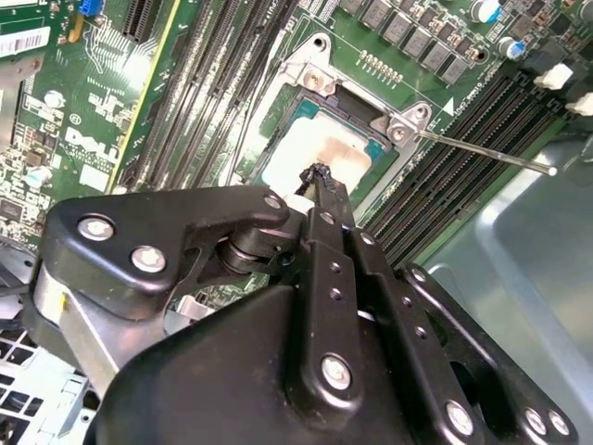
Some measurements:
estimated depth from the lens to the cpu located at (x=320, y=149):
17.3 cm
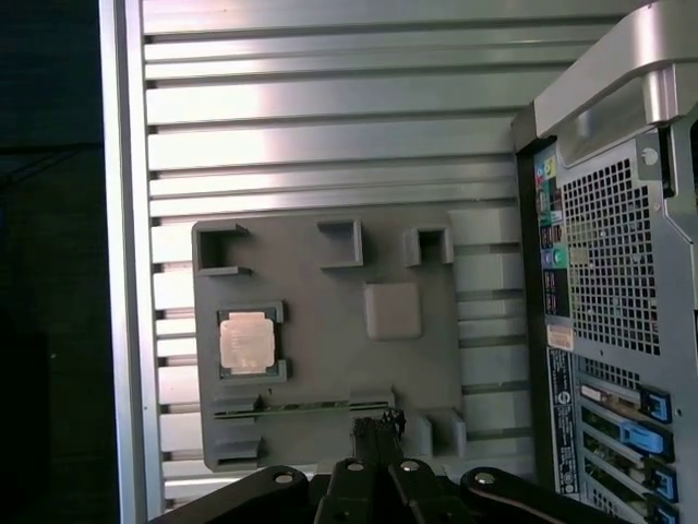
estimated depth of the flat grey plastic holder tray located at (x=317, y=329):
36.2 cm
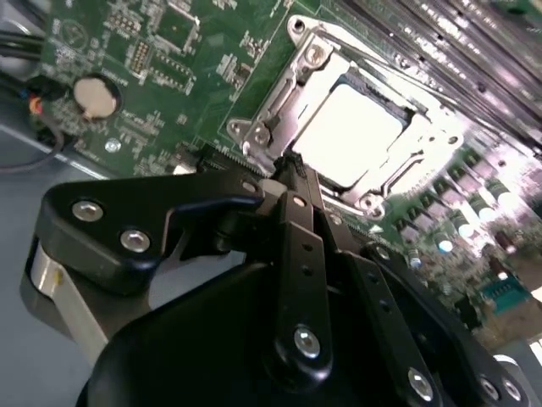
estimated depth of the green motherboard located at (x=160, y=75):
16.1 cm
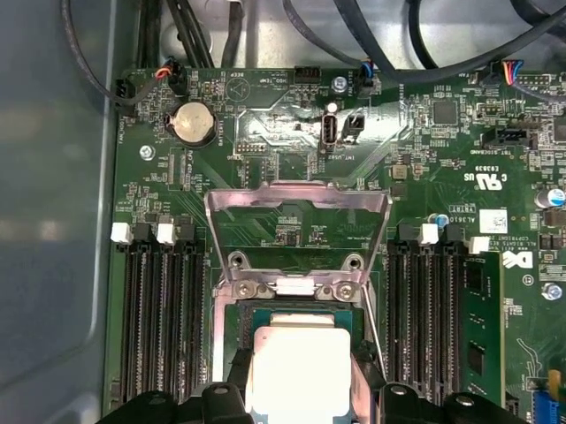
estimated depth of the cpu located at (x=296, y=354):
15.2 cm
